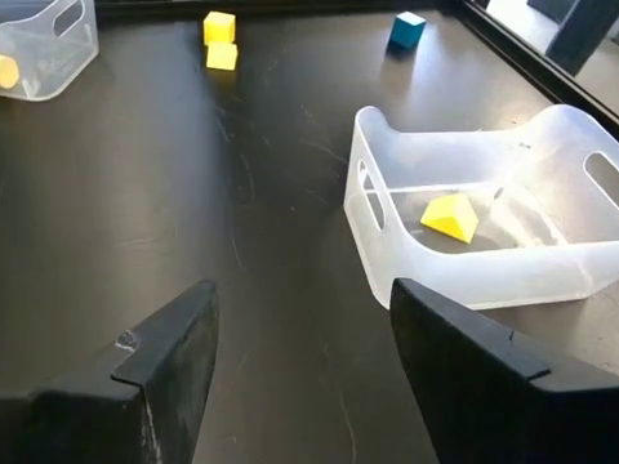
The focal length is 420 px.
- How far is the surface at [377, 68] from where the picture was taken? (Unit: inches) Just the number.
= 20.9
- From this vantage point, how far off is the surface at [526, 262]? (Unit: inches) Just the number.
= 10.5
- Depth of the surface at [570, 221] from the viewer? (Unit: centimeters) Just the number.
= 36.6
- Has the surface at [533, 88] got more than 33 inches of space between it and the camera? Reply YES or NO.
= NO
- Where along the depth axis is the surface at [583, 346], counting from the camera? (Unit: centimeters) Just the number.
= 31.6
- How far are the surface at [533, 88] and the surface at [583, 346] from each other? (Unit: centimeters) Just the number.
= 36.2
